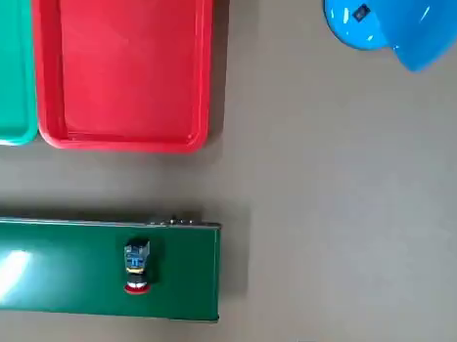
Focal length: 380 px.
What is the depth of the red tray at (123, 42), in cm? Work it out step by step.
Actual size: about 25.8 cm
Edge pixels: (36, 64), (209, 64)
Size in the image = 209 - 36 = 173 px
Depth = focal length * actual size / size in the image = 380 * 25.8 / 173 = 56.7 cm
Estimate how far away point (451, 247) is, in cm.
63.3
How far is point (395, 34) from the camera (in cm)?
28.4
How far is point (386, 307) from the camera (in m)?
0.662
